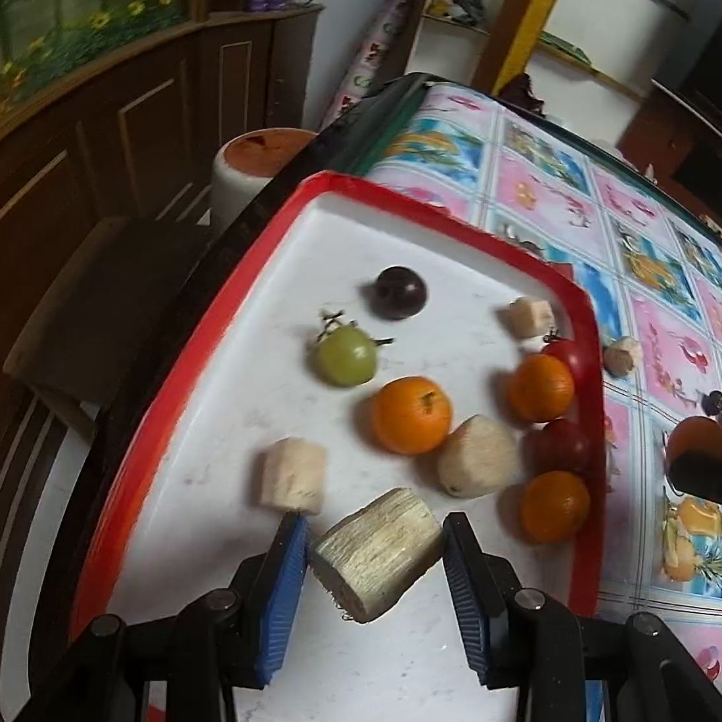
At what distance from the camera does the pale sugarcane chunk at (293, 470) appear, in cm? Format: JSON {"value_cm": 14.5}
At what distance from the camera does the pale cut cylinder at (370, 555) appear, in cm? Format: JSON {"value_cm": 10.3}
At what distance from the camera does the green grape at (345, 357) appear, in cm? Format: JSON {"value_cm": 17.5}
Could you tell me whether the green grape at (345, 357) would fit into a gap 5.8 cm wide? Format: JSON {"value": true}
